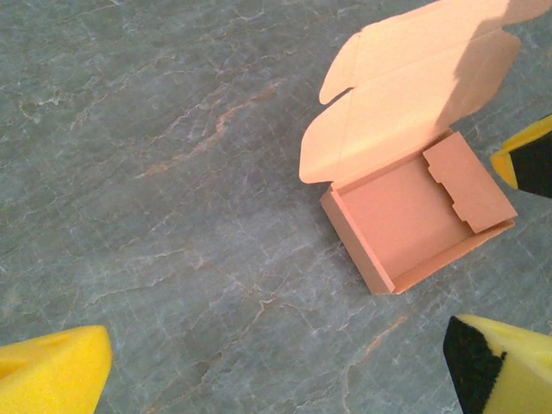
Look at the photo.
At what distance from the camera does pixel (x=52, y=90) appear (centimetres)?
It's 33.7 cm away.

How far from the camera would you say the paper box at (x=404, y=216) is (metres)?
Around 0.346 m.

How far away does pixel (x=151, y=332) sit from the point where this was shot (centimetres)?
Somewhere near 28.6 cm.

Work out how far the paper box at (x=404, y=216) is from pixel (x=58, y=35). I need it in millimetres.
Looks like 408 mm.

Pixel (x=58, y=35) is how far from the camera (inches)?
About 14.0 in.

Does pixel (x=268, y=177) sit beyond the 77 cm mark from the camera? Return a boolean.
false

